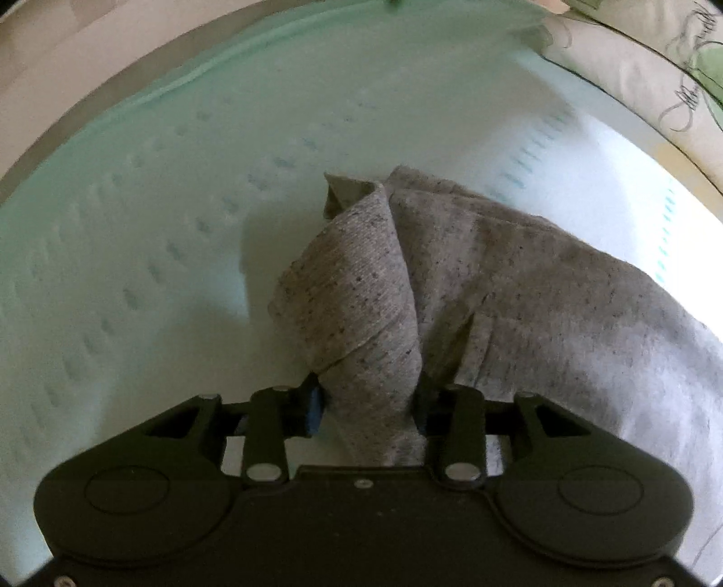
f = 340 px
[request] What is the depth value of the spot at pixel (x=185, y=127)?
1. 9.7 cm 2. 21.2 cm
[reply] 2
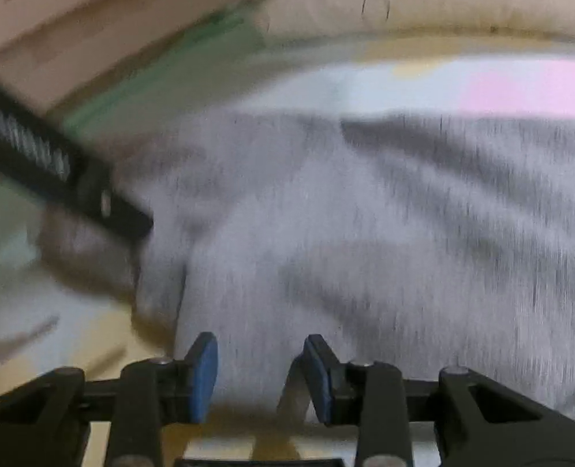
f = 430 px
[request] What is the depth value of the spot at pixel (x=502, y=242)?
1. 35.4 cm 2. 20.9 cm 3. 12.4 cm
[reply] 2
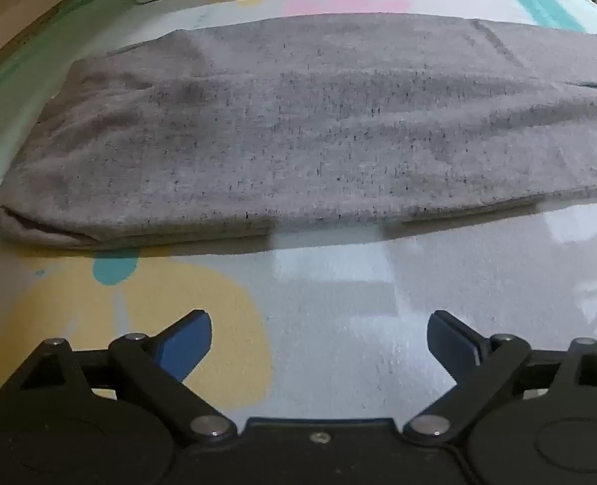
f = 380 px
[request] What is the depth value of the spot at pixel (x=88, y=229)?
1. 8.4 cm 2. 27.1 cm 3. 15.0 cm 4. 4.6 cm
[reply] 2
